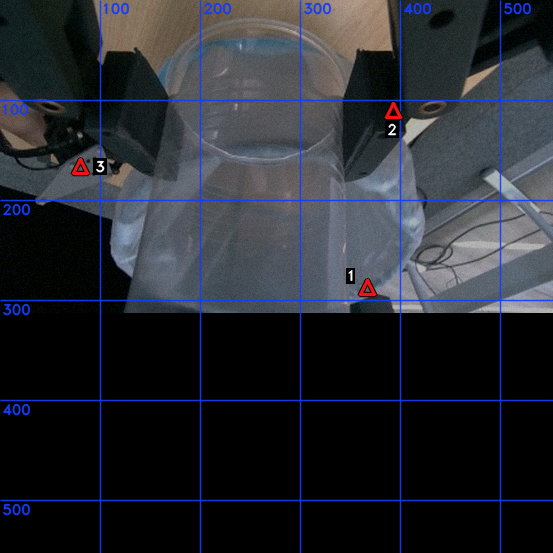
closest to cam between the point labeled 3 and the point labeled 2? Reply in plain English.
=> Of the point labeled 3 and the point labeled 2, the lower depth value goes to the point labeled 2.
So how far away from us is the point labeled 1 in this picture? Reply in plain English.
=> The scene depth at the point labeled 1 is 27.1 centimetres.
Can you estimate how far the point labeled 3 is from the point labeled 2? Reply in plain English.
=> The distance separating the point labeled 2 and the point labeled 3 is roughly 37.7 centimetres.
